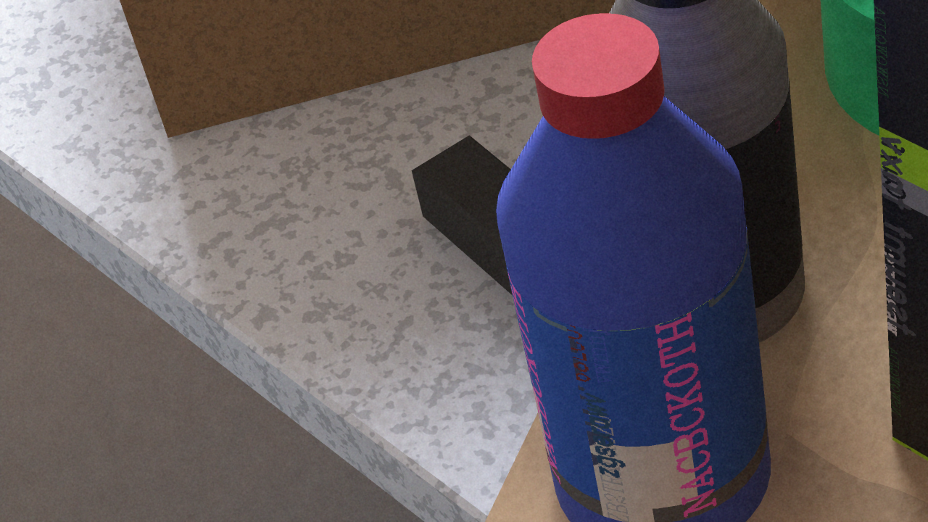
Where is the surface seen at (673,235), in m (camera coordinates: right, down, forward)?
(0.050, -0.006, 0.527)

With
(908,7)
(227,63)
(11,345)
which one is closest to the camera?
(908,7)

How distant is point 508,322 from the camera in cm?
67.5

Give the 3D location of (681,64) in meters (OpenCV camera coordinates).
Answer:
(0.057, -0.052, 0.582)

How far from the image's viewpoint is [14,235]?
1.212 m

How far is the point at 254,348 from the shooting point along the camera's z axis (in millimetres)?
688

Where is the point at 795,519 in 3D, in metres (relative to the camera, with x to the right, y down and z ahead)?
(0.091, 0.071, 0.605)

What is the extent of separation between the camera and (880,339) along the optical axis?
64.5 cm

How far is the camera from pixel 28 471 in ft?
4.275

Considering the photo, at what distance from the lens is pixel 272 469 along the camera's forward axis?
1.460 meters

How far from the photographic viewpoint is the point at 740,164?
60.1cm

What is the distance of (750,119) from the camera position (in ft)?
1.944

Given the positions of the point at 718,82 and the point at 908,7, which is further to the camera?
the point at 718,82

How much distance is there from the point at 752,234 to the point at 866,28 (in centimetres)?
9.5

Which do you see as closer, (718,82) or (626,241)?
(626,241)

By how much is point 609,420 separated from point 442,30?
23.0 cm

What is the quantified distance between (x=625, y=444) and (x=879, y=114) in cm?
10.9

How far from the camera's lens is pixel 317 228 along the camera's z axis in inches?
28.32

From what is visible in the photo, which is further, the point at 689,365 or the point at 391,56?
the point at 391,56

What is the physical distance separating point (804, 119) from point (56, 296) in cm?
64.1

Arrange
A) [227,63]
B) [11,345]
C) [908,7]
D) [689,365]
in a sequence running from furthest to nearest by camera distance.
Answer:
[11,345] > [227,63] > [689,365] > [908,7]

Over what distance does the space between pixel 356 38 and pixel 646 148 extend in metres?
0.248

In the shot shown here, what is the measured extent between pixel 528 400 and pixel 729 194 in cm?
13.5
